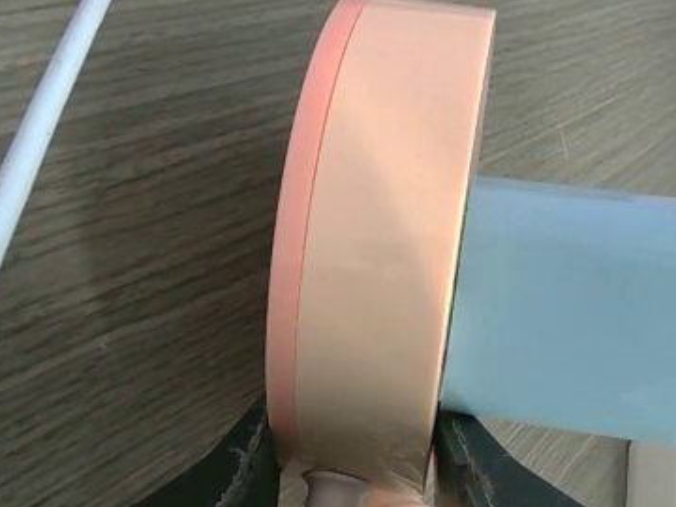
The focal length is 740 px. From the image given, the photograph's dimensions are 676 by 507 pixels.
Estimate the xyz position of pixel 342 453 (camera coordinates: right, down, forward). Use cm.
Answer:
(0.1, 3.4, 12.2)

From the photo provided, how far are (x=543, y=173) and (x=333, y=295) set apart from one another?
0.20 meters

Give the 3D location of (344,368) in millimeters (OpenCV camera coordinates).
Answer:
(1, 18, 114)

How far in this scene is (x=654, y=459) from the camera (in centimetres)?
31.4

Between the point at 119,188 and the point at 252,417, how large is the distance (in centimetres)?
6.1

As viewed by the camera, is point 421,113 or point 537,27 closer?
point 421,113

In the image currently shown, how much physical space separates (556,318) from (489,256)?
1.5 cm

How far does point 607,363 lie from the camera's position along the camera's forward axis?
117mm

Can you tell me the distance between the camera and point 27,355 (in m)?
0.14

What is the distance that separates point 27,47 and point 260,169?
5.9 cm

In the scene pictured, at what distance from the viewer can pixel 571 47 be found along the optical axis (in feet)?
1.03

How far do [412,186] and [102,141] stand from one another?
0.254 ft

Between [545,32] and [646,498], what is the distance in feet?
0.67

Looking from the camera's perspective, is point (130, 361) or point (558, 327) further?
point (130, 361)

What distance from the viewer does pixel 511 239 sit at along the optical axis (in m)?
0.12

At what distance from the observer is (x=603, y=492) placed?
0.30 metres

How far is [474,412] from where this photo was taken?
0.12 meters

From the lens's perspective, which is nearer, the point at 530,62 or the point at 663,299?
the point at 663,299

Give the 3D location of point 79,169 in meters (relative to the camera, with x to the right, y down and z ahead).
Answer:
(-0.052, -0.017, 0.154)

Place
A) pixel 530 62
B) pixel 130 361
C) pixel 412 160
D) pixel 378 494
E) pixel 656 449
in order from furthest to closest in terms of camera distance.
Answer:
pixel 656 449 → pixel 530 62 → pixel 130 361 → pixel 378 494 → pixel 412 160

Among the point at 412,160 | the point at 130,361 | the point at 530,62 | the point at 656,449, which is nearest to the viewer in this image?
the point at 412,160

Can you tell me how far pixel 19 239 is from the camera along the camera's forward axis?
143 mm

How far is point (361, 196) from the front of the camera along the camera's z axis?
0.11 m
